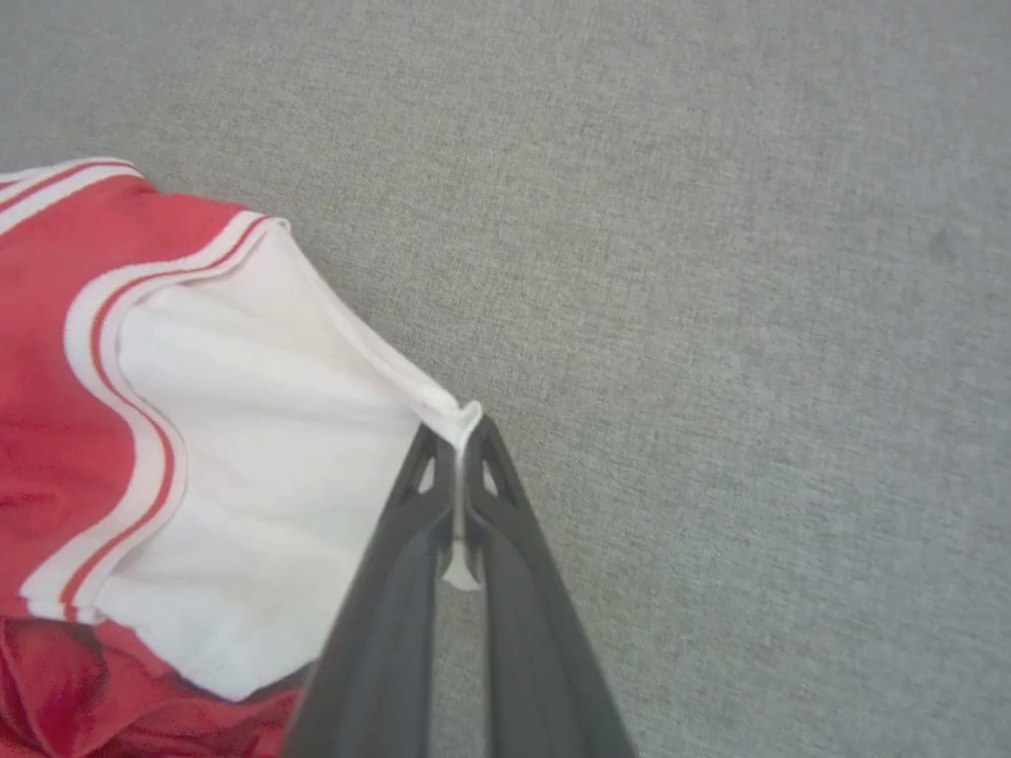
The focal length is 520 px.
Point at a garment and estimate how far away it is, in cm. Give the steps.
Position in the image: (112, 414)
Endpoints: (55, 620), (144, 180)
Apparent size = √((144 − 55)² + (620 − 180)²) = 449 px
True size ≈ 14.5 cm
Depth = focal length × true size / apparent size = 520 × 14.5 / 449 = 16.8 cm
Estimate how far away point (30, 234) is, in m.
0.174
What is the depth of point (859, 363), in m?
0.157
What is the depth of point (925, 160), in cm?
17.2
